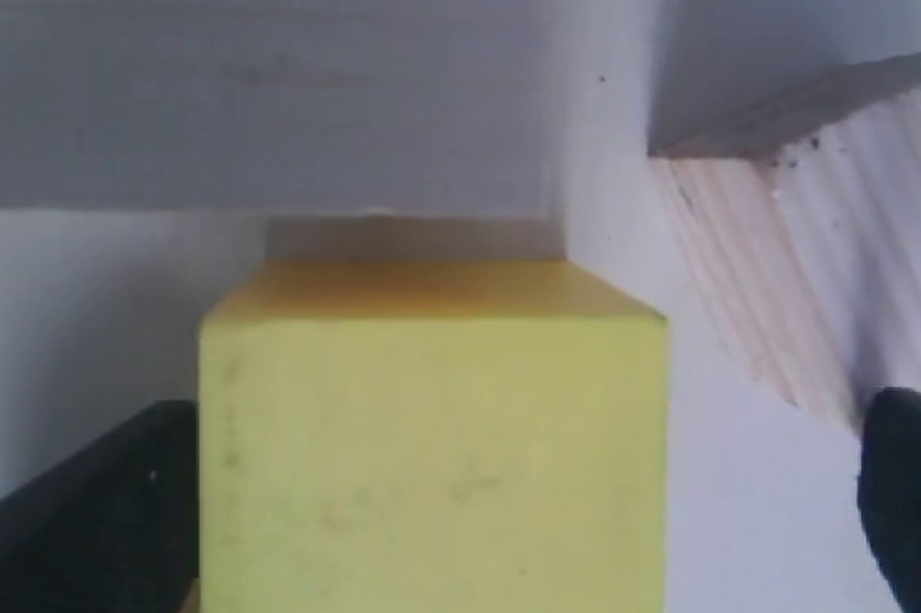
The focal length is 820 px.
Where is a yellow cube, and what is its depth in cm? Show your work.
Location: (431, 469)
Opposite edges: (200, 438), (667, 438)
Size in pixels = 667 - 200 = 467 px
Real size ~ 6.0 cm
Distance = focal length * real size / size in pixels = 820 * 6.0 / 467 = 10.5 cm
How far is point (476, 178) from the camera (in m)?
0.083
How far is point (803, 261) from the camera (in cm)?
12.6
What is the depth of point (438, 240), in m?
0.166
